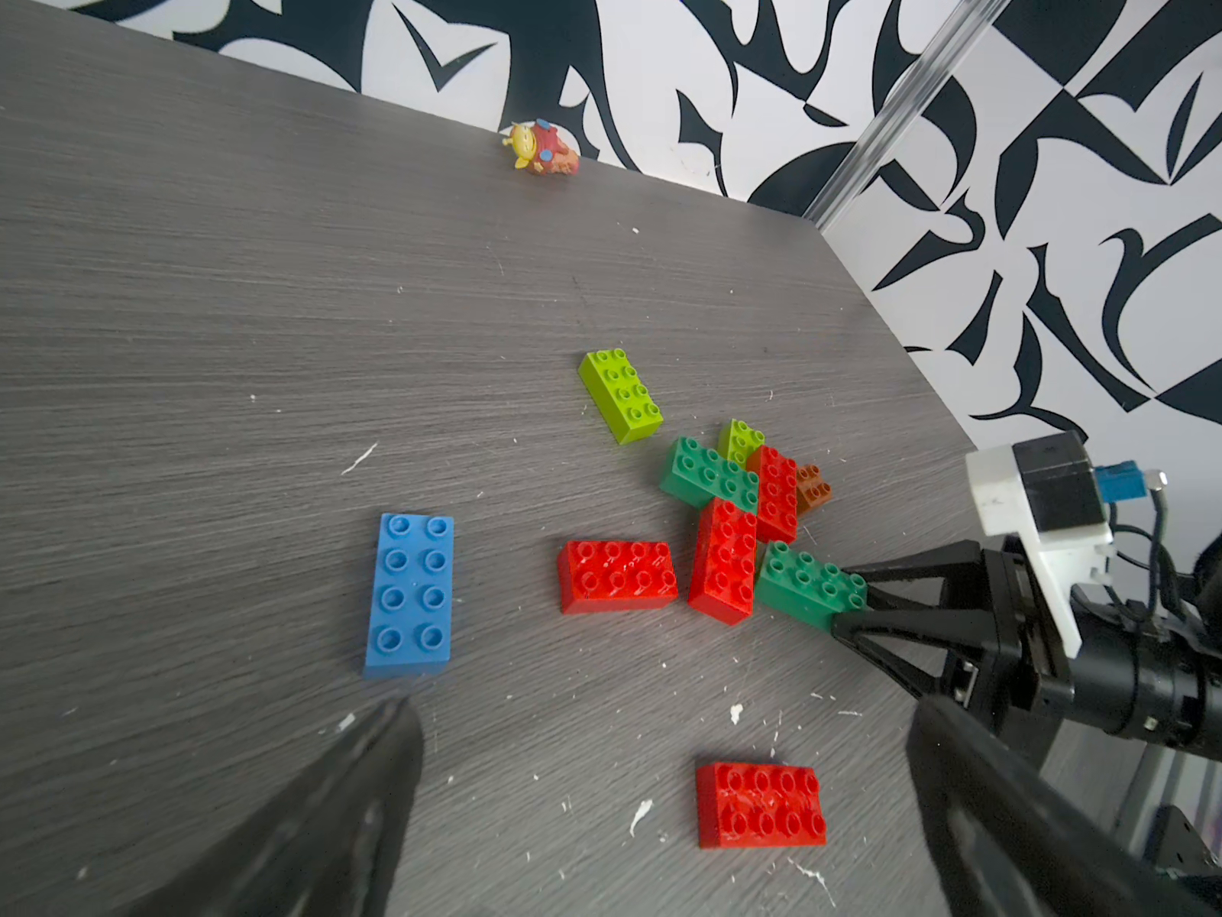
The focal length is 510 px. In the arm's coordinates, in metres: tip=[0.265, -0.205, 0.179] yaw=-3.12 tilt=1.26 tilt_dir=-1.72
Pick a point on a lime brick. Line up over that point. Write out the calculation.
Lime brick: at (613, 383)
Spot straight below the gripper: (458, 843)
Gap right in the picture ≈ 0.038 m
Gap up in the picture ≈ 0.243 m
Picture right, in the arm's axes = (cos(yaw), sin(yaw)) = (cos(-3.12), sin(-3.12)) = (-1.000, -0.022)
Picture up, in the arm's axes = (-sin(yaw), cos(yaw)) = (0.022, -1.000)
Move = gap right × picture right + gap up × picture up = 0.038 × (-1.000, -0.022) + 0.243 × (0.022, -1.000) = (-0.033, -0.244) m
Goal = tip + move = (0.265, -0.205) + (-0.033, -0.244) = (0.232, -0.449) m
Length of the move = √((-0.033)² + (-0.244)²) = 0.246 m
Lined up already (within 0.02 m)? 0.246 ≥ 0.02, so no
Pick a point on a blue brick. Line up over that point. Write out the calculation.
Blue brick: at (409, 632)
Spot straight below the gripper: (458, 843)
Gap right in the picture ≈ -0.042 m
Gap up in the picture ≈ 0.063 m
Picture right, in the arm's axes = (cos(yaw), sin(yaw)) = (cos(-3.12), sin(-3.12)) = (-1.000, -0.022)
Picture up, in the arm's axes = (-sin(yaw), cos(yaw)) = (0.022, -1.000)
Move = gap right × picture right + gap up × picture up = -0.042 × (-1.000, -0.022) + 0.063 × (0.022, -1.000) = (0.043, -0.062) m
Goal = tip + move = (0.265, -0.205) + (0.043, -0.062) = (0.308, -0.267) m
Length of the move = √(0.043² + (-0.062)²) = 0.075 m
Lined up already (within 0.02 m)? 0.075 ≥ 0.02, so no
